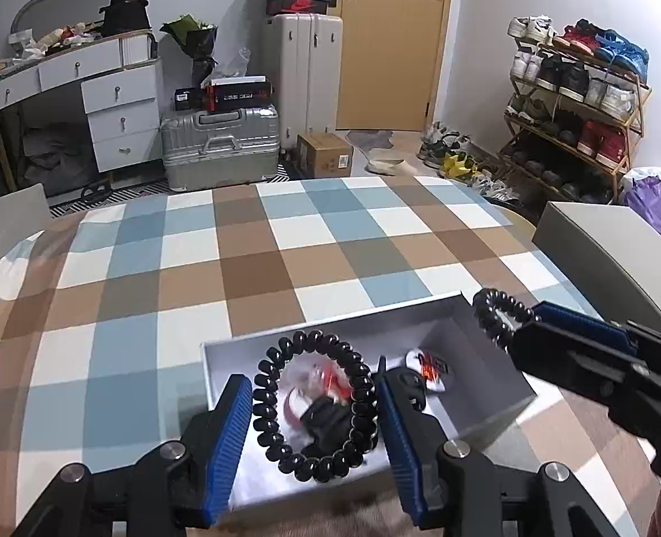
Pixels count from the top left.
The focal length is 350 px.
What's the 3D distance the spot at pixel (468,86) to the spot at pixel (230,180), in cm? Around 167.9 centimeters, point to point.
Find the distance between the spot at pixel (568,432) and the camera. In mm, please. About 214 millimeters from the camera.
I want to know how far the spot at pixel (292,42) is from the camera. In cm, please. The spot at pixel (292,42) sits about 126.7 centimeters away.
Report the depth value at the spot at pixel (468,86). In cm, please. Approximately 195.2 centimeters.
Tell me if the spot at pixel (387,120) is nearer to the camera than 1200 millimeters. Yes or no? No
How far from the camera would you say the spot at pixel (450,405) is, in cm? Close to 23.2 centimeters.
